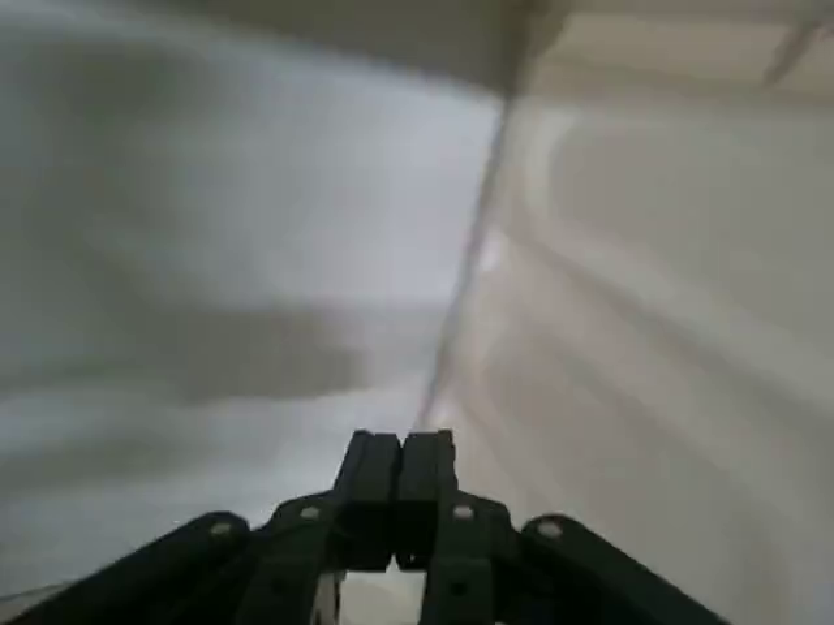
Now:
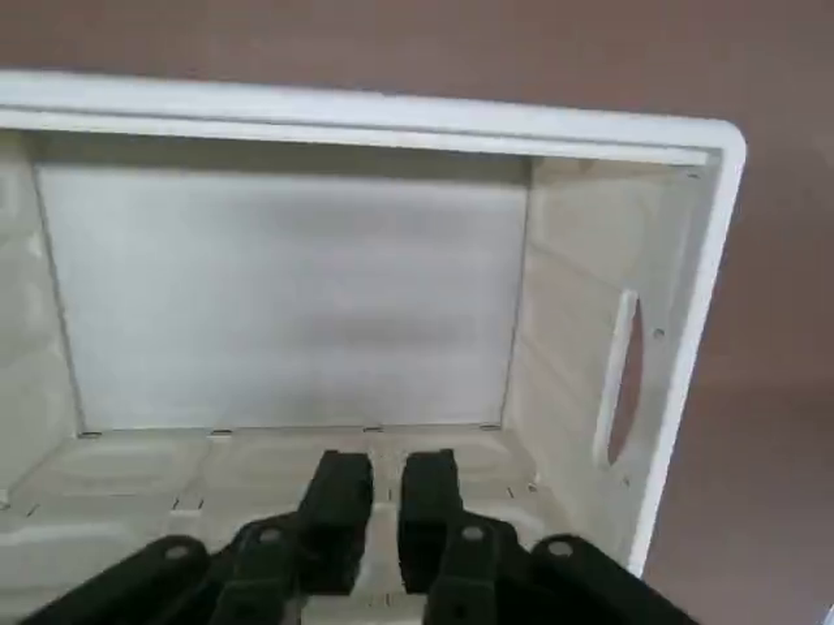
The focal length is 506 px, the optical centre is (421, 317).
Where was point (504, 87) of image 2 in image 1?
out of view
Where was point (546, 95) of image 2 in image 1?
out of view
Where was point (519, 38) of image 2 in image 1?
out of view
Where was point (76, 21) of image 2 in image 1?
out of view
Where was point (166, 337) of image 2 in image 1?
out of view
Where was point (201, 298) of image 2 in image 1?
out of view
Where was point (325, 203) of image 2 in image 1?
out of view
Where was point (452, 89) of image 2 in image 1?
out of view
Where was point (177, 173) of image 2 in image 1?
out of view
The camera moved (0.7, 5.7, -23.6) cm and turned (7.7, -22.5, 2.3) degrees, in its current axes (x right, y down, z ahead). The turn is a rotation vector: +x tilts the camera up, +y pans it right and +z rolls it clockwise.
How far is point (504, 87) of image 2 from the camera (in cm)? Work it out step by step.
Match in image 1: out of view, so can't triangulate
Estimated depth ≈ 37.7 cm
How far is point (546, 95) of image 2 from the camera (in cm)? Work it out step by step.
Match in image 1: out of view, so can't triangulate
Estimated depth ≈ 38.3 cm
